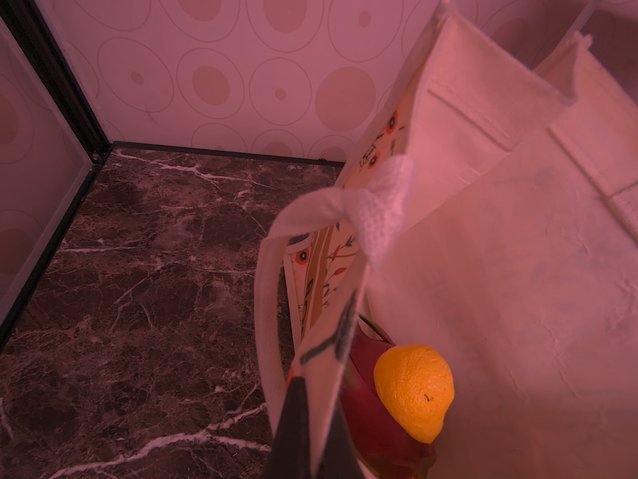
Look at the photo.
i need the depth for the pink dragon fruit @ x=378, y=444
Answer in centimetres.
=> 21.8cm
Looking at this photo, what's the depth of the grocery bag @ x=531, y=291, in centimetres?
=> 20.2cm
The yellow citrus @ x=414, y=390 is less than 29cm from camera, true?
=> Yep
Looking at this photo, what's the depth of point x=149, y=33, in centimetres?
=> 36.5cm
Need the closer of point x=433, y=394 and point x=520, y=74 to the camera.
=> Point x=520, y=74
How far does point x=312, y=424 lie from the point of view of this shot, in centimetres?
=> 6.4cm
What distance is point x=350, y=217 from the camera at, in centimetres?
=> 8.0cm
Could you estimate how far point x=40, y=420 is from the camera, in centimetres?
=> 24.8cm
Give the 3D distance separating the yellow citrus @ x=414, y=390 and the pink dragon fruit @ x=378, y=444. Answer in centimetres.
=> 6.7cm
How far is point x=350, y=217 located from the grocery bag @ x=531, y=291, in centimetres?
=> 19.5cm
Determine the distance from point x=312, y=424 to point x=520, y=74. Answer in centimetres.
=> 14.4cm
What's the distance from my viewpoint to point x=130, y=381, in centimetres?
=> 27.7cm
